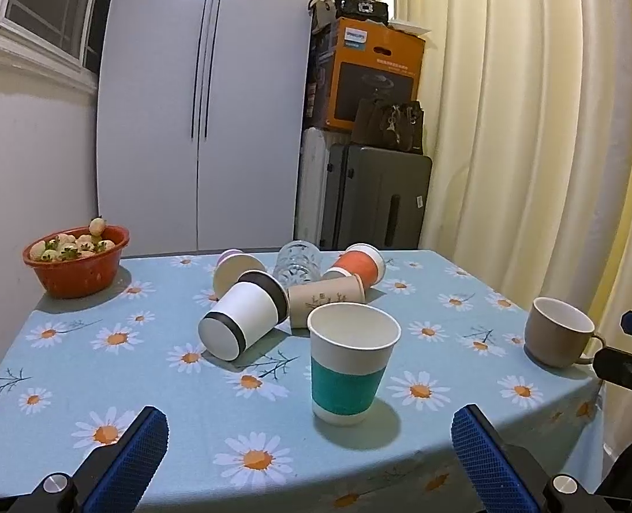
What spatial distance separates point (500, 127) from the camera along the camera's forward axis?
1.125 m

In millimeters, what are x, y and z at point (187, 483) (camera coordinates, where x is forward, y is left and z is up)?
(206, 94, -161)

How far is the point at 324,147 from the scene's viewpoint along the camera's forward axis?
160.6 cm

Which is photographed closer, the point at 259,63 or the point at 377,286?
the point at 377,286

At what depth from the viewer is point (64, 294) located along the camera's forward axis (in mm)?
432

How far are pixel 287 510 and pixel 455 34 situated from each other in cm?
163.3

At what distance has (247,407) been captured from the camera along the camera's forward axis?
29.5 centimetres

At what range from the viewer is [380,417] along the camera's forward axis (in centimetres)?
29.8

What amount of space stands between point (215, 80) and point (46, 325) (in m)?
1.478

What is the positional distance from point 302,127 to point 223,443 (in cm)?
168.5

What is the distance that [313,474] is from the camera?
231 millimetres

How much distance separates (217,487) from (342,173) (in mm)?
1374

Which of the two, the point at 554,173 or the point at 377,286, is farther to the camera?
the point at 554,173

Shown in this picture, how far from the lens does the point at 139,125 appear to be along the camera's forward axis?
1.461 m

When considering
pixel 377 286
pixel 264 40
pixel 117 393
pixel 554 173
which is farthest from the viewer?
pixel 264 40

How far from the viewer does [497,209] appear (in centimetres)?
119.7

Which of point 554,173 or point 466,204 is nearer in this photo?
point 554,173

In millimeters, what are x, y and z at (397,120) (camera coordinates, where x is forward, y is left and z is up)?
(1373, -333, 571)

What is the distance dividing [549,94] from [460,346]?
3.128 feet

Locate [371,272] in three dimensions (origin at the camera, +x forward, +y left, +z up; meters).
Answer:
(0.526, -0.083, -0.023)

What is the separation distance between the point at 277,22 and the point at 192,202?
39.77 inches

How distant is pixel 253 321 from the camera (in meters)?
0.362

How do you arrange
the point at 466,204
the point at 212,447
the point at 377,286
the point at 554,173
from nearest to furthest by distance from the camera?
the point at 212,447
the point at 377,286
the point at 554,173
the point at 466,204
